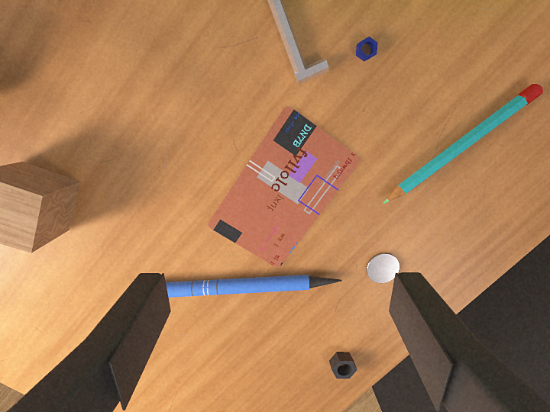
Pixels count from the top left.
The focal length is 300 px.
Now determine: point (303, 367) or the hex key at pixel (293, 46), which is farther from the camera?
=> Point (303, 367) is farther.
What distance separates the pen at pixel (246, 285) from the camera?
=> 0.188 m.
What is the Euclidean distance between the pen at pixel (246, 285) and the nut at pixel (373, 49)?
=> About 0.152 m.
Determine the additional camera distance of the coin at pixel (382, 268) over the cube at pixel (34, 205).
=> I'd say 0.053 m.
